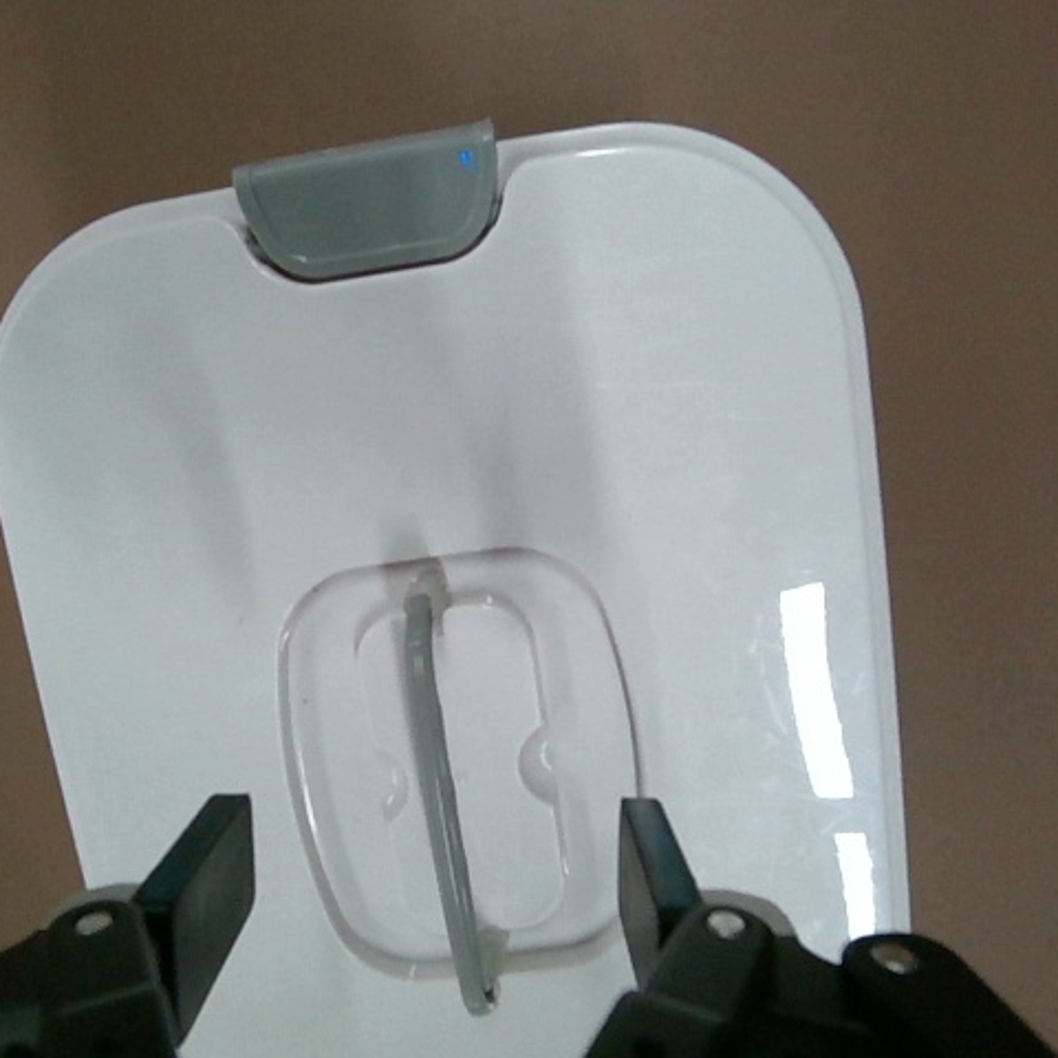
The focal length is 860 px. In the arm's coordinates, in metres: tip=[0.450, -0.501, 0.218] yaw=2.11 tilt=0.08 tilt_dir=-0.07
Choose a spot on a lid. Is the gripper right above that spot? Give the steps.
Lid: at (439, 556)
Going straight down, the gripper lands at: (461, 725)
Gap right in the image ≈ -0.005 m
Gap up in the image ≈ 0.047 m
Image right, in the arm's axes = (cos(yaw), sin(yaw)) = (cos(2.11), sin(2.11)) = (-0.513, 0.858)
Image up, in the arm's axes = (-sin(yaw), cos(yaw)) = (-0.858, -0.513)
Move = gap right * image right + gap up * image up = -0.005 * (-0.513, 0.858) + 0.047 * (-0.858, -0.513) = (-0.038, -0.028) m
Target = tip + move = (0.450, -0.501) + (-0.038, -0.028) = (0.412, -0.529) m
Distance to move = sqrt((-0.038)^2 + (-0.028)^2) = 0.047 m
Lined up (within 0.02 m)? 0.047 >= 0.02, so no
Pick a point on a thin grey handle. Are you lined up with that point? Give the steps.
Thin grey handle: at (472, 948)
Going straight down, the gripper lands at: (461, 725)
Gap right in the image ≈ 0.001 m
Gap up in the image ≈ -0.069 m
Image right, in the arm's axes = (cos(yaw), sin(yaw)) = (cos(2.11), sin(2.11)) = (-0.513, 0.858)
Image up, in the arm's axes = (-sin(yaw), cos(yaw)) = (-0.858, -0.513)
Move = gap right * image right + gap up * image up = 0.001 * (-0.513, 0.858) + (-0.069) * (-0.858, -0.513) = (0.059, 0.036) m
Target = tip + move = (0.450, -0.501) + (0.059, 0.036) = (0.509, -0.465) m
Distance to move = sqrt(0.059^2 + 0.036^2) = 0.069 m
Lined up (within 0.02 m)? 0.069 >= 0.02, so no
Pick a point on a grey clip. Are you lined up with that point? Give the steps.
Grey clip: at (415, 199)
Going straight down, the gripper lands at: (461, 725)
Gap right in the image ≈ -0.007 m
Gap up in the image ≈ 0.136 m
Image right, in the arm's axes = (cos(yaw), sin(yaw)) = (cos(2.11), sin(2.11)) = (-0.513, 0.858)
Image up, in the arm's axes = (-sin(yaw), cos(yaw)) = (-0.858, -0.513)
Move = gap right * image right + gap up * image up = -0.007 * (-0.513, 0.858) + 0.136 * (-0.858, -0.513) = (-0.113, -0.076) m
Target = tip + move = (0.450, -0.501) + (-0.113, -0.076) = (0.337, -0.577) m
Distance to move = sqrt((-0.113)^2 + (-0.076)^2) = 0.136 m
Lined up (within 0.02 m)? 0.136 >= 0.02, so no
